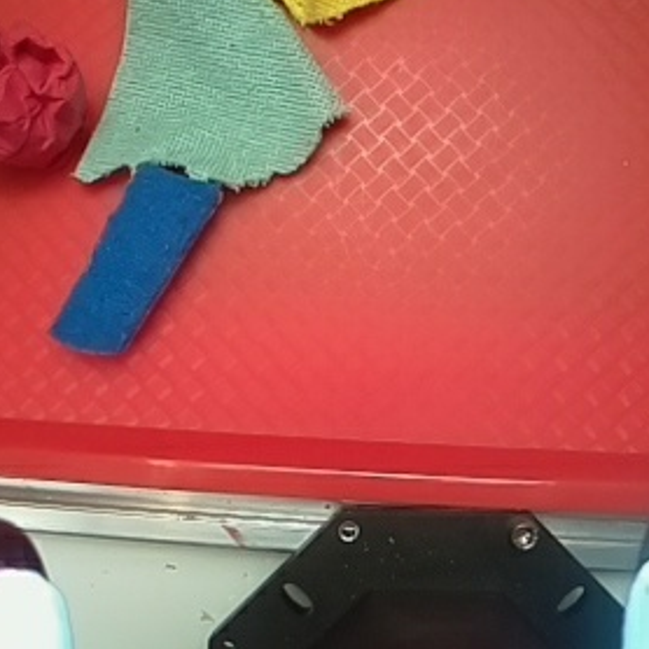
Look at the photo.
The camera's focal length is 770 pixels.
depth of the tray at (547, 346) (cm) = 27.7
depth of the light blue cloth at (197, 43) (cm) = 28.1
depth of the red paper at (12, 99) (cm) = 25.3
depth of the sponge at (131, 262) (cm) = 26.3
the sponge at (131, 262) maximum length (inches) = 2.8
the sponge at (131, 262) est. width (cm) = 2.9
